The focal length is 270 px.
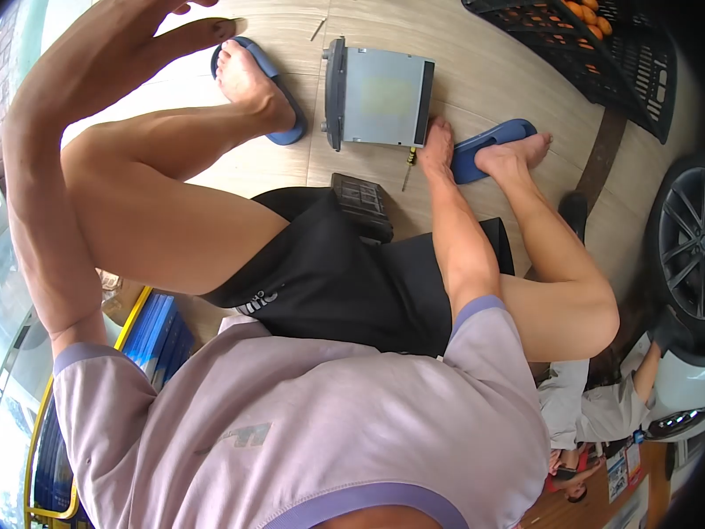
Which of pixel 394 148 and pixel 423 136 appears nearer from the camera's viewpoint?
pixel 423 136

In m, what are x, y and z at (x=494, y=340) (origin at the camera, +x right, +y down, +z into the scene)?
(0.153, 0.079, 0.251)

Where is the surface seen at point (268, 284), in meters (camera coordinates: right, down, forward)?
(-0.103, 0.024, 0.321)

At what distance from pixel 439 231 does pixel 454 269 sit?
0.079 m

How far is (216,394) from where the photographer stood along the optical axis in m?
0.183

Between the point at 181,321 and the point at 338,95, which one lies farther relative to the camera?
the point at 181,321

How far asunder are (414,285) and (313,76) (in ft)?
1.481

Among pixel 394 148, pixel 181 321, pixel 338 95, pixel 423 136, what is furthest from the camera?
pixel 181 321

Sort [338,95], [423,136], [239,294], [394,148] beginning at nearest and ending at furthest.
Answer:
[239,294], [338,95], [423,136], [394,148]

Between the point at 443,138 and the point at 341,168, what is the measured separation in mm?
243

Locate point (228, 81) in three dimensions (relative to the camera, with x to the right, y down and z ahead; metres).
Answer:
(-0.226, -0.353, 0.387)

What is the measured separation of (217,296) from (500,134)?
2.020 feet

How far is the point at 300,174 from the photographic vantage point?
60.0 cm

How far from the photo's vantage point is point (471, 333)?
0.884 feet

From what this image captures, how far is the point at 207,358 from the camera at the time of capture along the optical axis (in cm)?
22.4

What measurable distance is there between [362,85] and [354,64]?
4.1 centimetres

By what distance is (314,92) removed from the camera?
474mm

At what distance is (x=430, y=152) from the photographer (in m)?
0.470

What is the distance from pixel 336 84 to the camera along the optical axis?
371mm

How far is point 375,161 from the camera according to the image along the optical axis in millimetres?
589

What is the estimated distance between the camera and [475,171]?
1.862 feet

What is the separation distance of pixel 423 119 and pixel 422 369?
1.350 ft
